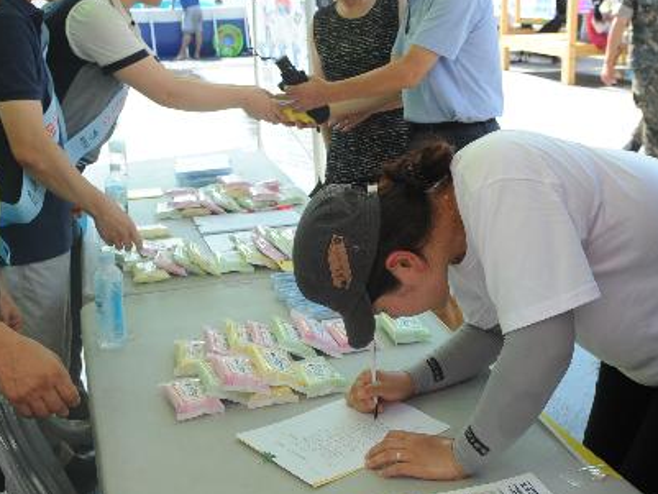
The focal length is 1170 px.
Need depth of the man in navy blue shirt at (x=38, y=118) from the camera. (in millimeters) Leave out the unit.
2316
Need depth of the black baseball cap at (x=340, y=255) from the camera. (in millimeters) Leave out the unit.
1646
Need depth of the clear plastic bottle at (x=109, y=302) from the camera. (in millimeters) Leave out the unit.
2213
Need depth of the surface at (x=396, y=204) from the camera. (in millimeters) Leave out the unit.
1682
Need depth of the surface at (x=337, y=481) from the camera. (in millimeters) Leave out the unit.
1671
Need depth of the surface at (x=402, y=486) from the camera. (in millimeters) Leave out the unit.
1652
